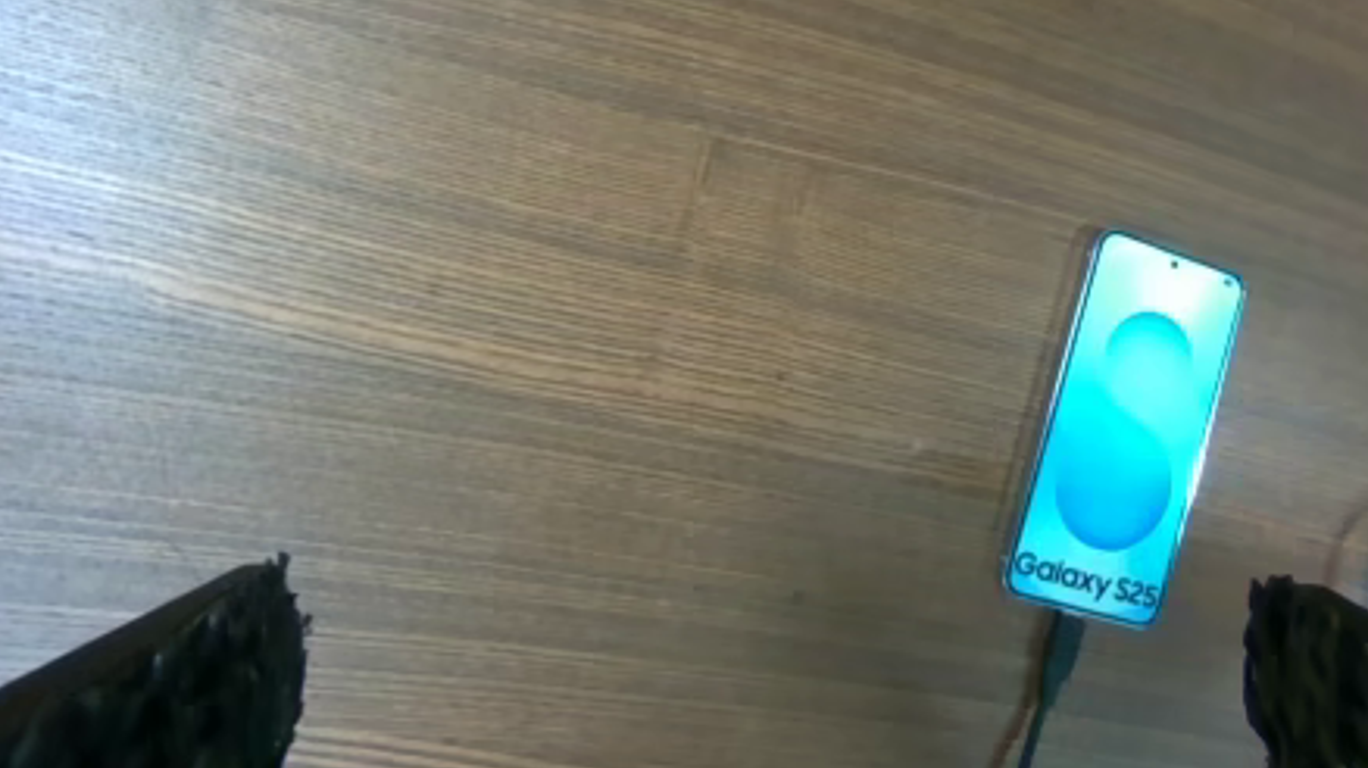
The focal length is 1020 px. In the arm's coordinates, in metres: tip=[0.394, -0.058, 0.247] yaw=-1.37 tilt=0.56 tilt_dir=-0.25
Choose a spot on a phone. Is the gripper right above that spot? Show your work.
Phone: at (1116, 469)
Spot straight below the gripper: (592, 396)
Gap right in the picture ≈ 0.201 m
Gap up in the picture ≈ -0.031 m
Picture right, in the arm's axes = (cos(yaw), sin(yaw)) = (cos(-1.37), sin(-1.37)) = (0.199, -0.980)
Picture up, in the arm's axes = (-sin(yaw), cos(yaw)) = (0.980, 0.199)
Move = gap right × picture right + gap up × picture up = 0.201 × (0.199, -0.980) + (-0.031) × (0.980, 0.199) = (0.010, -0.203) m
Goal = tip + move = (0.394, -0.058) + (0.010, -0.203) = (0.404, -0.261) m
Length of the move = √(0.010² + (-0.203)²) = 0.203 m
Lined up (within 0.02 m)? 0.203 ≥ 0.02, so no
